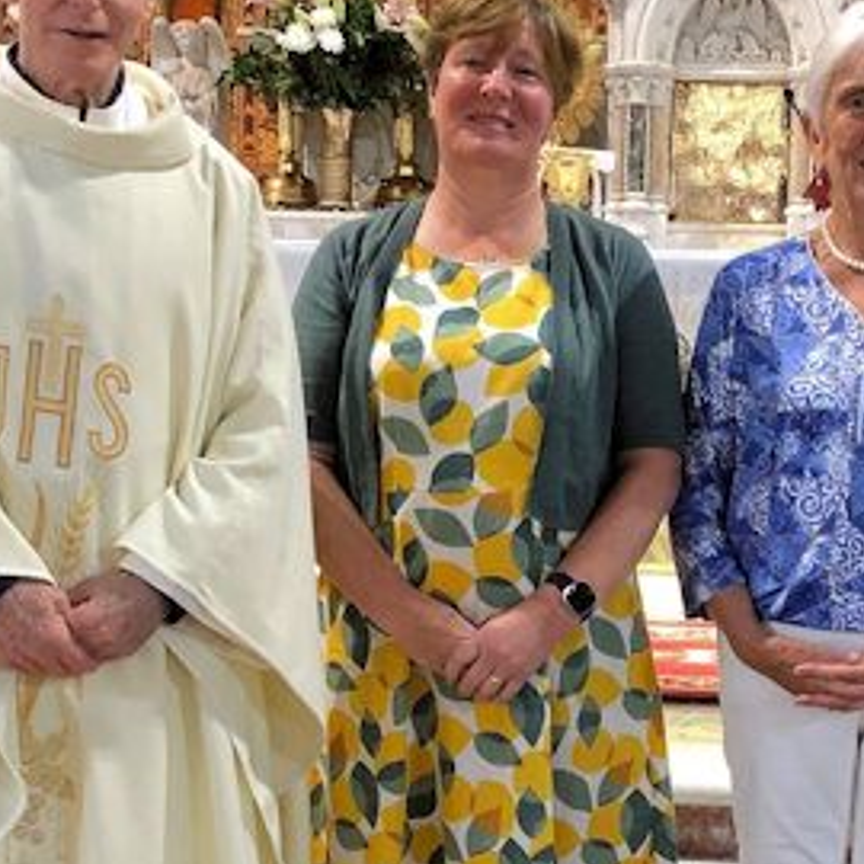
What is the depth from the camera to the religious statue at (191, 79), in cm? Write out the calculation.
Opposite edges: (212, 18), (209, 133)
Actual size parallel to the image plane ≈ 33.4 cm
Size in pixels = √((212 - 209)² + (133 - 18)²) = 115 px
Focal length ≈ 1840 px
Depth = focal length × actual size / size in pixels = 1840 × 33.4 / 115 = 534.4 cm
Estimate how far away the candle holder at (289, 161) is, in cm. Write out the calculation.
Opposite edges: (287, 101), (286, 209)
Actual size parallel to the image plane ≈ 29.6 cm
Size in pixels = √((287 - 286)² + (209 - 101)²) = 108 px
Depth = focal length × actual size / size in pixels = 1840 × 29.6 / 108 = 504.3 cm
